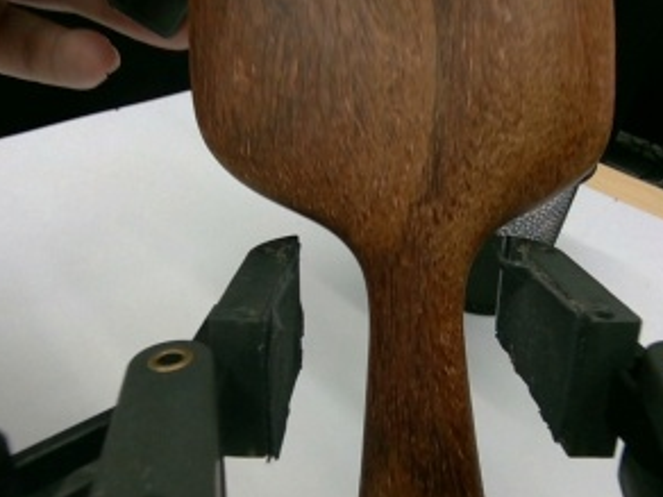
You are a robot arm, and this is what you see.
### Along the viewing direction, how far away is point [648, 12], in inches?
about 52.5 inches

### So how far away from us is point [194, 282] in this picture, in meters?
about 0.309 meters

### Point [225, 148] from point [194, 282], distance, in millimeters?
about 241 millimeters

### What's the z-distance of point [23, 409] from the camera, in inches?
about 9.4 inches

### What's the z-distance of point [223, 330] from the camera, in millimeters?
about 72 millimeters

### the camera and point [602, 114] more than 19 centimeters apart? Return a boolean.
false

